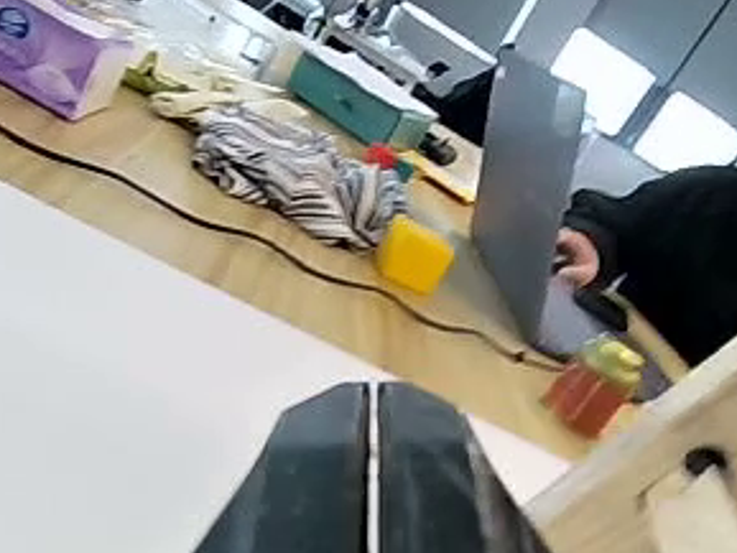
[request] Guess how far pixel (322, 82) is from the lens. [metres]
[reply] 1.135
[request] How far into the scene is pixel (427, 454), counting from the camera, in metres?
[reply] 0.074
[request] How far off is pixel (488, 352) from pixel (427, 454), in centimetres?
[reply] 58.0
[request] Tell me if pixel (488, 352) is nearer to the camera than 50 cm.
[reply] Nope
